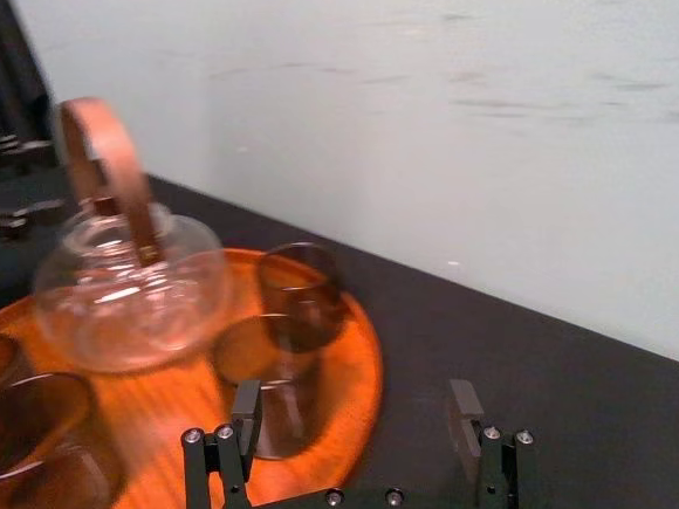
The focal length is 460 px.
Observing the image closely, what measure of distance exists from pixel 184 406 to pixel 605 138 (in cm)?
34.7

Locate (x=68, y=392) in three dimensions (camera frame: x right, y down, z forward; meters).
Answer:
(-0.154, 0.079, 0.260)

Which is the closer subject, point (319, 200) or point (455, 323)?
point (455, 323)

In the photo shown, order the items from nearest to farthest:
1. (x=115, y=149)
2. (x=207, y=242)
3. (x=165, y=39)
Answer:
(x=115, y=149), (x=207, y=242), (x=165, y=39)

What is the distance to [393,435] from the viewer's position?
29.0cm

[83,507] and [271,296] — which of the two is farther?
[271,296]

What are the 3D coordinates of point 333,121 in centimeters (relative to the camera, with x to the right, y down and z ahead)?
(-0.7, -13.7, 47.4)

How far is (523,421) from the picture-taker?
294 mm

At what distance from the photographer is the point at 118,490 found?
0.262 metres

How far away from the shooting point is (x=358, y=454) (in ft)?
0.904

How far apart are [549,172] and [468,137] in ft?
0.234

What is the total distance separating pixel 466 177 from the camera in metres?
0.402

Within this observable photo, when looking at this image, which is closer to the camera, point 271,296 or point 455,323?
point 271,296

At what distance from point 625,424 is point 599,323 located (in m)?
0.107

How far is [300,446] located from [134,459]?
0.102 meters

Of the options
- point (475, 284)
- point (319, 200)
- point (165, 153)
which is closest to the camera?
point (475, 284)

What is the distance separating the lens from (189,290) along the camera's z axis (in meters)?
0.338

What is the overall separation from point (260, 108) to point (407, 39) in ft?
0.703

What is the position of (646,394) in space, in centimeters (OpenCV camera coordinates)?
(20.8, 9.5, 30.9)

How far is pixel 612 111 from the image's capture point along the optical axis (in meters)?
0.311

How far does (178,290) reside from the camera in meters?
0.331

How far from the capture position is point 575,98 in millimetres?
323

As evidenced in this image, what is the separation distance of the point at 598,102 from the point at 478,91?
0.088m
